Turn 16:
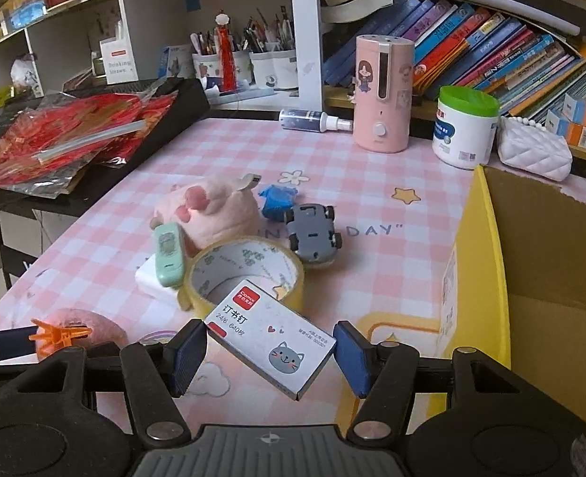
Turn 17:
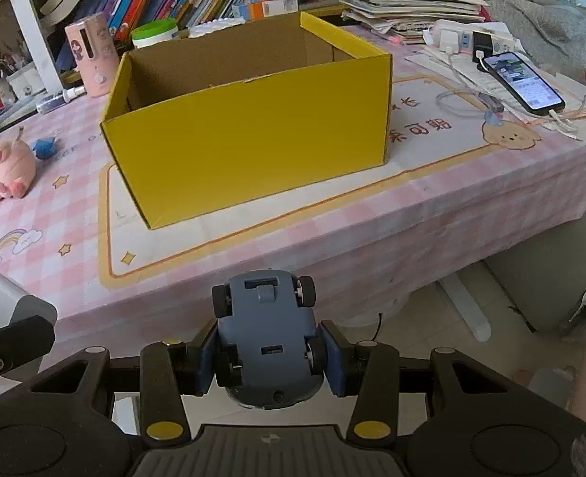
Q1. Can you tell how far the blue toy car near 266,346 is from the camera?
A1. roughly 12 centimetres

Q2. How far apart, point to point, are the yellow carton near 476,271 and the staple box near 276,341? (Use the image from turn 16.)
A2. roughly 13 centimetres

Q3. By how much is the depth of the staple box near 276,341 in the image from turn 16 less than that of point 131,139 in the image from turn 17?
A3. 11 centimetres

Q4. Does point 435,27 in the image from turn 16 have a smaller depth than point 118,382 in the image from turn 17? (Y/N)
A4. N

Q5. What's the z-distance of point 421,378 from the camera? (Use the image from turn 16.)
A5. roughly 9 centimetres

